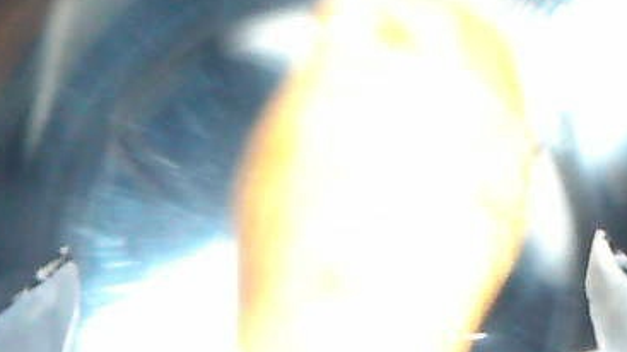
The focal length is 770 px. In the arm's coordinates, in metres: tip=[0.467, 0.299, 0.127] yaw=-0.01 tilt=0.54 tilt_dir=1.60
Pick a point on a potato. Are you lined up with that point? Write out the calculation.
Potato: pixel (376, 211)
Where the gripper would land: (346, 270)
Error right in the image: about 0.006 m
Error up in the image: about 0.010 m
Image right, in the arm's axes = (cos(yaw), sin(yaw)) = (cos(-0.01), sin(-0.01)) = (1.000, -0.010)
Image up, in the arm's axes = (-sin(yaw), cos(yaw)) = (0.010, 1.000)
Move = error right * image right + error up * image up = 0.006 * (1.000, -0.010) + 0.010 * (0.010, 1.000) = (0.006, 0.010) m
Target = tip + move = (0.467, 0.299) + (0.006, 0.010) = (0.473, 0.309) m
Distance to move = sqrt(0.006^2 + 0.010^2) = 0.012 m
Lined up (within 0.02 m)? 0.012 < 0.02, so yes
